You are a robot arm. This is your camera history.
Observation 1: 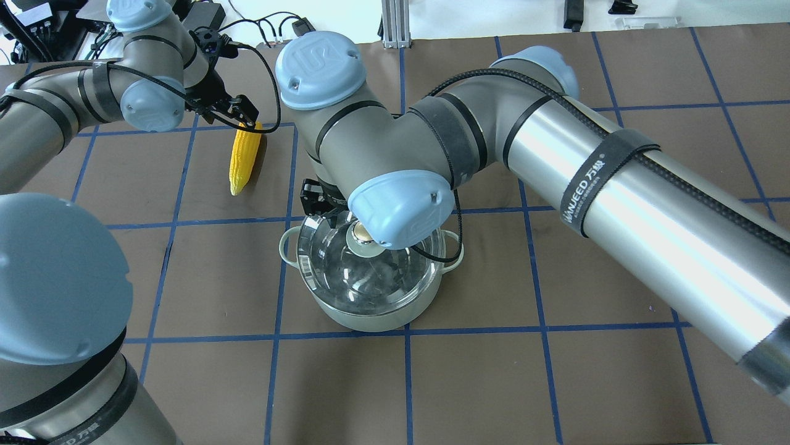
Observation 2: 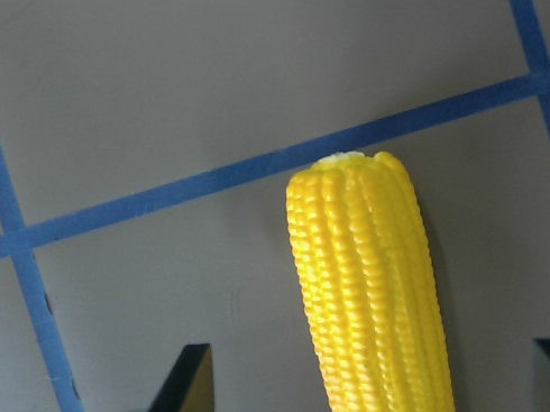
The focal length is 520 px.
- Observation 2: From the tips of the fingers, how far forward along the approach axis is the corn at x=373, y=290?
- approximately 1.0 inches
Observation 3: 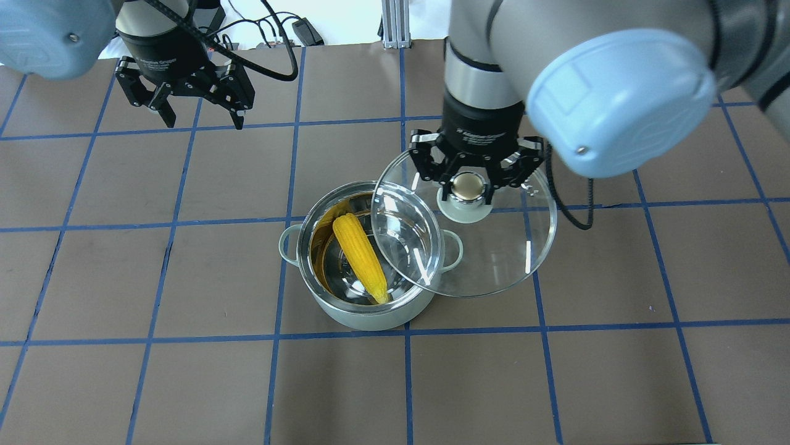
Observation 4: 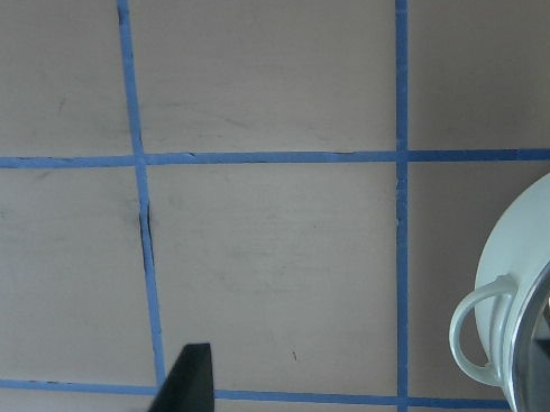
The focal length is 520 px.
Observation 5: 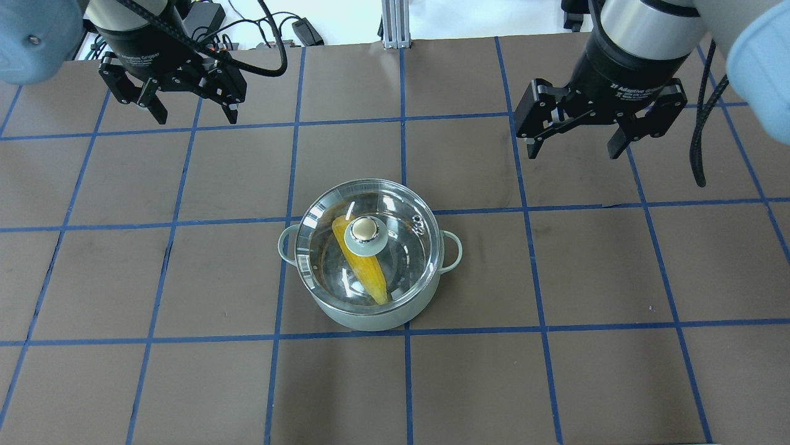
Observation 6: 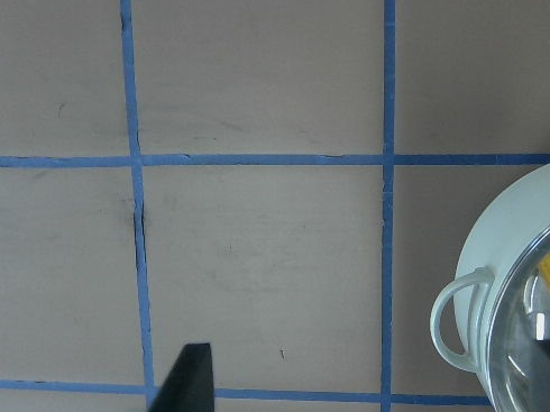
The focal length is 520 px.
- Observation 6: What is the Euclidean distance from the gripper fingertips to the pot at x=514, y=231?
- approximately 9.6 inches
